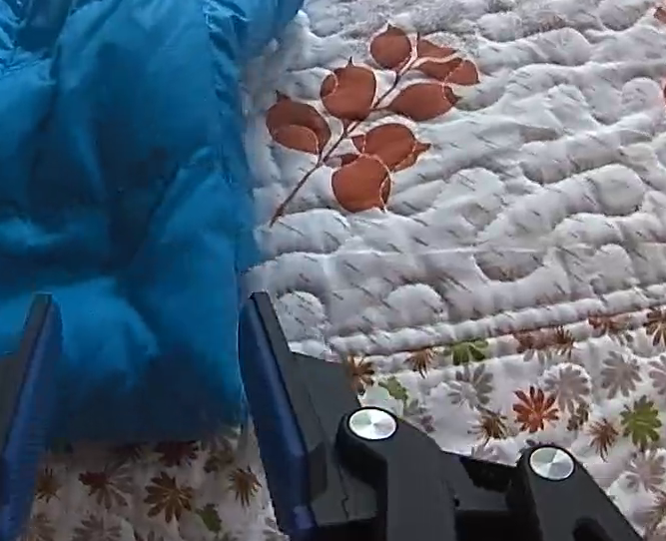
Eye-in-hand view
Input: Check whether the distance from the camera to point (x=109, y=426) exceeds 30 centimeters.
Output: no
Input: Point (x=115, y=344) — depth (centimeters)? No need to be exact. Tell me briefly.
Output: Point (x=115, y=344) is at a depth of 14 centimeters.
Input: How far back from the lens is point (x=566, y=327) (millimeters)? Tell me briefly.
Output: The range from the camera to point (x=566, y=327) is 174 millimeters.
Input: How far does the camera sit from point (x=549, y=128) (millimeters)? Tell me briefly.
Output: Point (x=549, y=128) is at a depth of 201 millimeters.
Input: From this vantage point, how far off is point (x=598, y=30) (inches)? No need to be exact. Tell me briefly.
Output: Looking through the camera, point (x=598, y=30) is about 9 inches away.
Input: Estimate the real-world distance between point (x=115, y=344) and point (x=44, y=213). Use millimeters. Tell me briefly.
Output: Going straight from point (x=115, y=344) to point (x=44, y=213) covers 42 millimeters.
